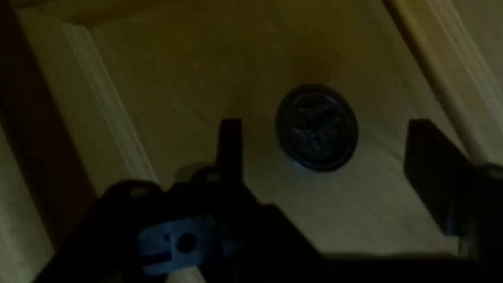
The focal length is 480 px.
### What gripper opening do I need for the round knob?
Maybe 2.9 cm.

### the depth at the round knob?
It's roughly 16.4 cm from the lens.

